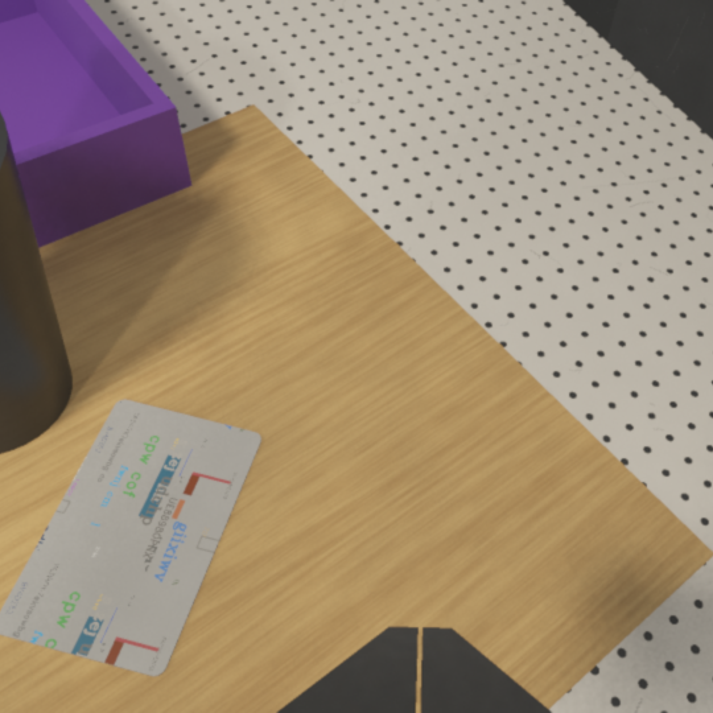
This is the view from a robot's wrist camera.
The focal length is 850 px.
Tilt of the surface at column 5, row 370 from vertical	6°
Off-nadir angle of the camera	35°
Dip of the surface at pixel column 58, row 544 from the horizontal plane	0°
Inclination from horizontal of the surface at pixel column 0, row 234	84°
